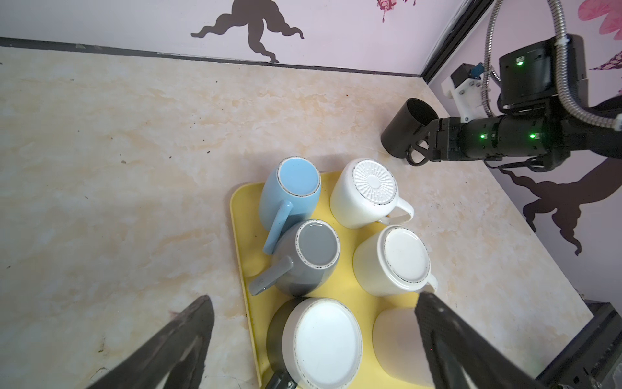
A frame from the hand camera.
In the camera image, the handle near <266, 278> is present on which side of the black mug near <407, 123>: right or left?

Left

Applying a synthetic depth-of-field filter focused right near the lens, which would lose more detail, the handle or the black mug near <407, 123>?

The black mug

At a constant speed, which of the handle or the black mug near <407, 123> would the camera reach later if heading straight for it?

The black mug

Reading the image from its top edge downward, does the black mug near <407, 123> come after the handle?

No

Cutting away the image from the top down, is the white mug near <392, 260> gone before the black mug near <407, 123>?

No

If the image were flipped so that up becomes down, which side of the handle would the black mug near <407, 123> be on, left or right?

Right

